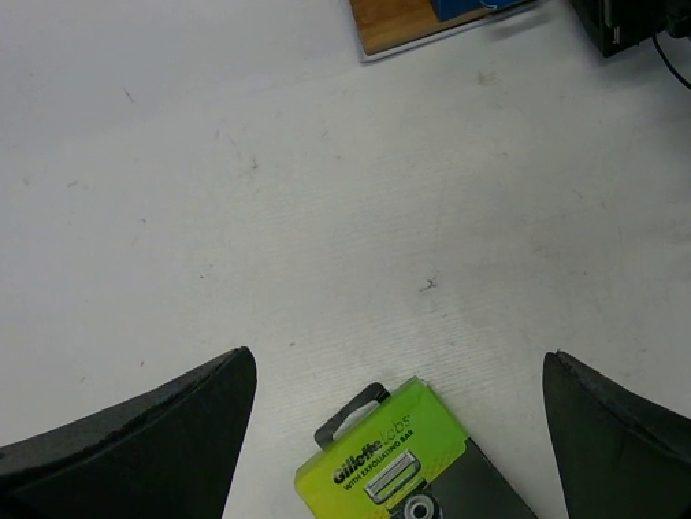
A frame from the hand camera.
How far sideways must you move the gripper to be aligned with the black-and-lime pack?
right by 0.3 inches
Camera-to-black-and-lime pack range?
11.8 inches
